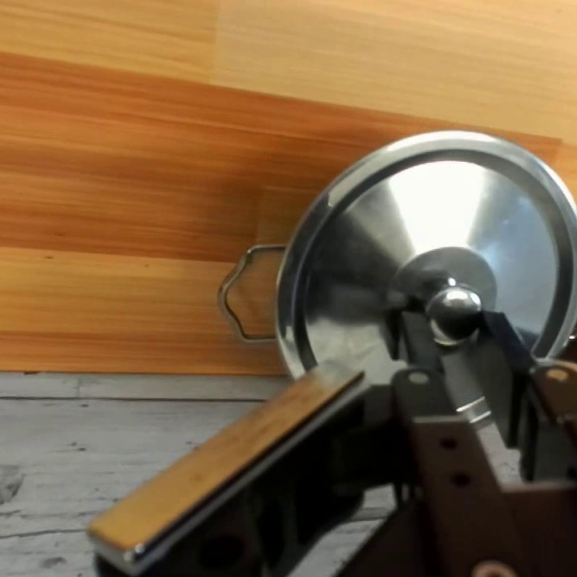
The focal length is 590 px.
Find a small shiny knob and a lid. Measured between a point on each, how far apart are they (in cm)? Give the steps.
Small shiny knob: at (452, 307), depth ≈ 17.1 cm
Lid: at (445, 225), depth ≈ 17.8 cm
Difference in the image plane ≈ 2.5 cm
Depth difference = 17.8 - 17.1 = 0.7 cm
Straight-line distance = √(difference in the image plane² + depth difference²) = √(2.5² + 0.7²) = 2.6 cm
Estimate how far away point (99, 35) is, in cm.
16.6
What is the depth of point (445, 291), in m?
0.17
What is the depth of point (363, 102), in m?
0.19
